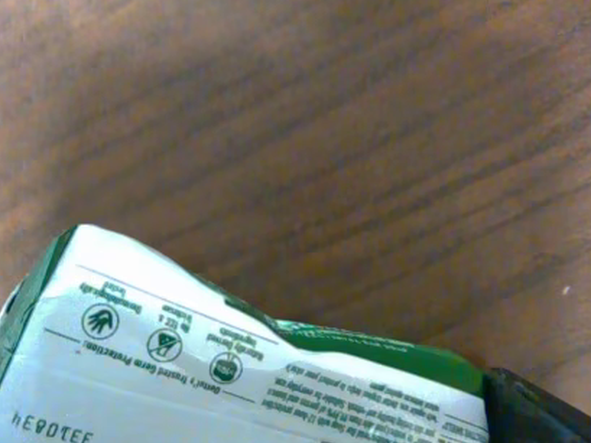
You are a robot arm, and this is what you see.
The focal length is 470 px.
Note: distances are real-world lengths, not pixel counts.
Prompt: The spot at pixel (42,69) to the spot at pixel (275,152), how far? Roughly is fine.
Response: 6 centimetres.

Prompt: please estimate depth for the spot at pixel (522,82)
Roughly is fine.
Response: 10 centimetres.

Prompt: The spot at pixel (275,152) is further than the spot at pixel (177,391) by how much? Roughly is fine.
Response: 3 centimetres.

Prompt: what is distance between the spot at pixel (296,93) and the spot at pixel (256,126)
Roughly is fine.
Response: 1 centimetre.

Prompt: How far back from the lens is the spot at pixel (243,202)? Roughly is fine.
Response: 10 centimetres.

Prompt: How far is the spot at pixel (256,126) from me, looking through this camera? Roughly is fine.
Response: 10 centimetres.

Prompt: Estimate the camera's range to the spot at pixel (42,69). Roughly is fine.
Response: 10 centimetres.

